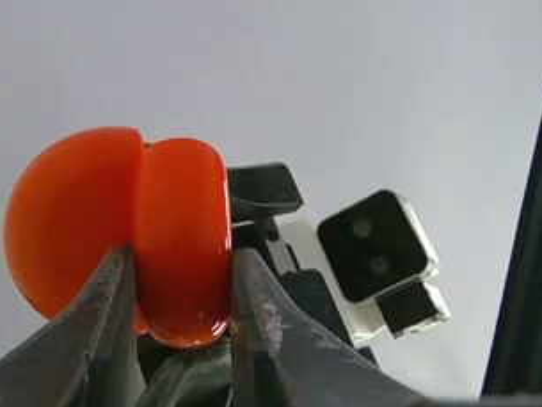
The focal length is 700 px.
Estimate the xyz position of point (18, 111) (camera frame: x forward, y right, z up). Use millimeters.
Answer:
(719, -272, 99)

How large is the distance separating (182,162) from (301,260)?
181 millimetres

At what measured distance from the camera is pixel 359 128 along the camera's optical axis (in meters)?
0.884

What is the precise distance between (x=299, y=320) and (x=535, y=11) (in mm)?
926

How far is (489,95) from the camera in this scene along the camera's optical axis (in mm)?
942

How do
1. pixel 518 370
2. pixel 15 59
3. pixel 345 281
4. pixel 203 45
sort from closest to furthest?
pixel 345 281 < pixel 15 59 < pixel 203 45 < pixel 518 370

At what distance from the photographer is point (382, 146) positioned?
2.976ft

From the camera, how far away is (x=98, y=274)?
11.9 centimetres

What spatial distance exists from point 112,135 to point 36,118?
0.623 m

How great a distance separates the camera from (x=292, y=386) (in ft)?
0.259

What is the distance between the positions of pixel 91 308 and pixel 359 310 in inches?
8.73

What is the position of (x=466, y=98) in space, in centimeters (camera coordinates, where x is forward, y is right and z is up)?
(93.0, 25.3, 13.8)

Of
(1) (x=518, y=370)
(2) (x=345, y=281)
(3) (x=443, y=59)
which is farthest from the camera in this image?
(1) (x=518, y=370)

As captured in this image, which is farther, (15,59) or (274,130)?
(274,130)

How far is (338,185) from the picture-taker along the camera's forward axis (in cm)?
90.1

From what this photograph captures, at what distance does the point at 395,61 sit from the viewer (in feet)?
2.858

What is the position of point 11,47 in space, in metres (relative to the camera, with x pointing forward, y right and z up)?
(0.694, -0.271, 0.164)

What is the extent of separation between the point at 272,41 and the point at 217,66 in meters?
0.072

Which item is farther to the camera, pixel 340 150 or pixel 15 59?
pixel 340 150

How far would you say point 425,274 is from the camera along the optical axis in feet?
1.014

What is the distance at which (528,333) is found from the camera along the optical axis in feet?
9.201

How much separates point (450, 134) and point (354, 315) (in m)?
0.672

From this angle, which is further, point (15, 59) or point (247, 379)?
point (15, 59)
